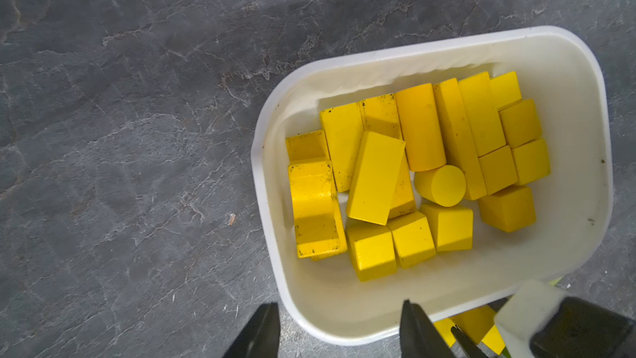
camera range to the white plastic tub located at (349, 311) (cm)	19
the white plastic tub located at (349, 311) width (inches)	6
